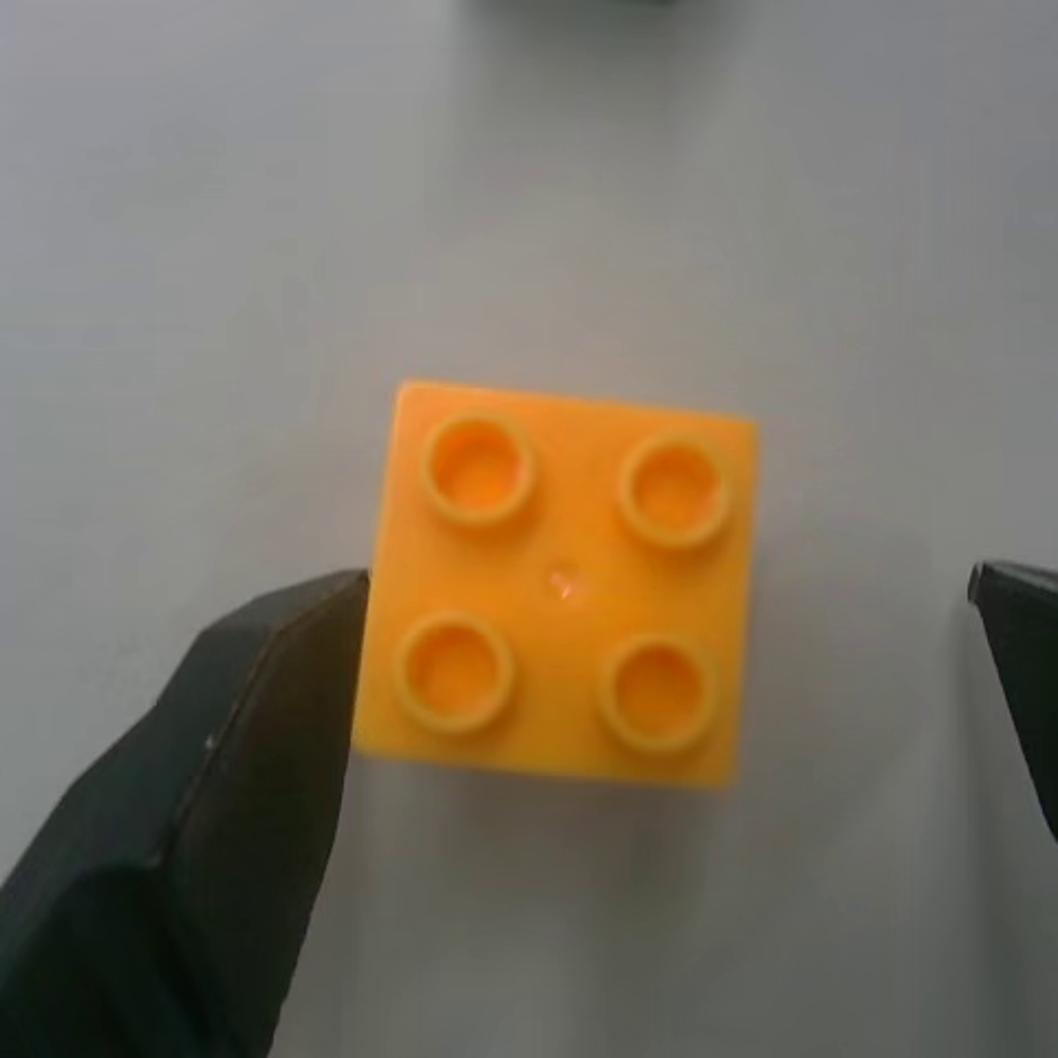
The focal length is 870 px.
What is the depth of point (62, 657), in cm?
10.7
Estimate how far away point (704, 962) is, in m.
0.102
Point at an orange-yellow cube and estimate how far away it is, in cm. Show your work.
Position in the image: (558, 627)
Edge pixels: (375, 566), (746, 606)
Apparent size = √((746 - 375)² + (606 - 566)²) = 373 px
Physical size ≈ 3.4 cm
Distance from the camera = focal length × physical size / apparent size = 870 × 3.4 / 373 = 7.9 cm
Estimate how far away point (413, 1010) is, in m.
0.101
